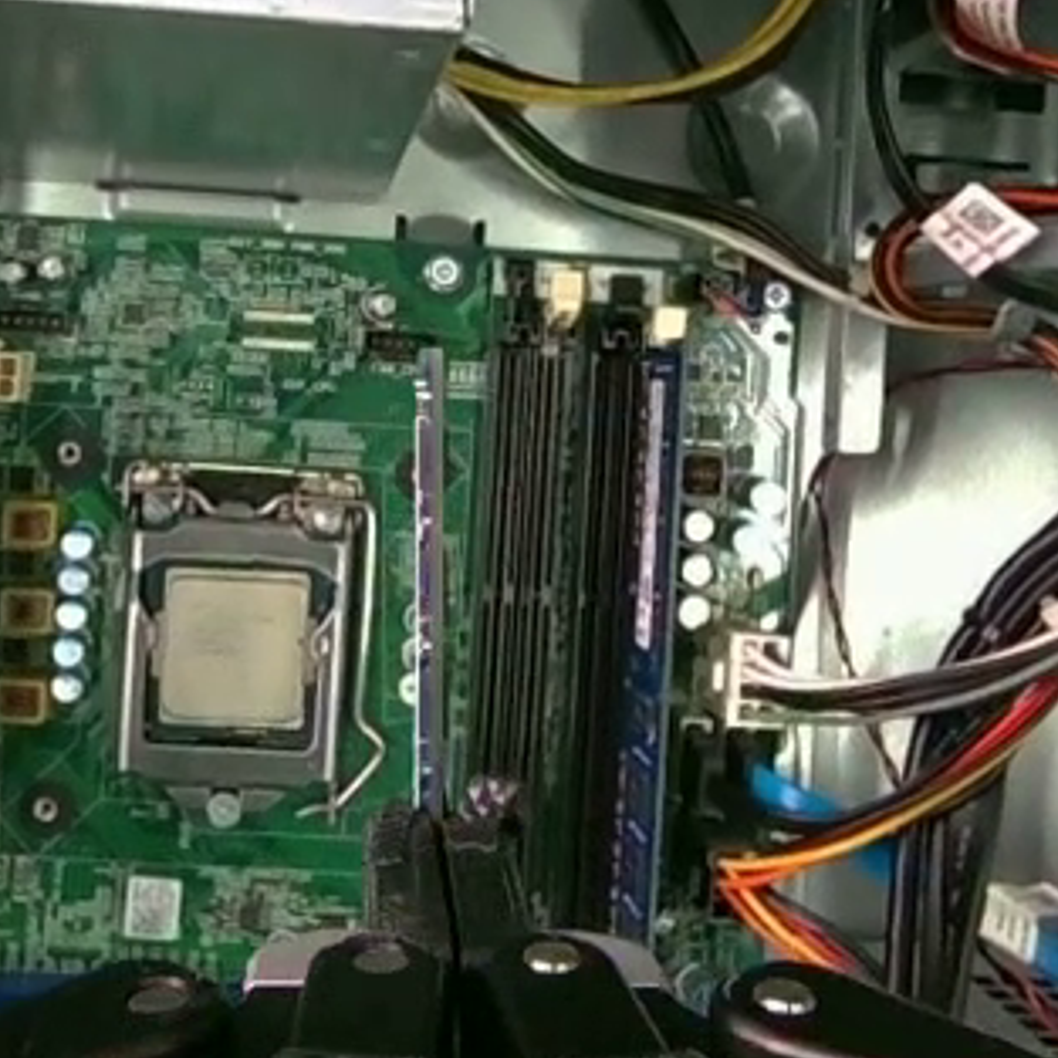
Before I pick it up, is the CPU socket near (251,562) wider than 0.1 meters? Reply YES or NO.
NO
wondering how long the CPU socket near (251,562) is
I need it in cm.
roughly 6.9 centimeters
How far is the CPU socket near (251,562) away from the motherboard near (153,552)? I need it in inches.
roughly 0.8 inches
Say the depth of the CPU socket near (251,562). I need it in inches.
roughly 11.1 inches
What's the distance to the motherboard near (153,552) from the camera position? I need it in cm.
roughly 28.0 centimeters
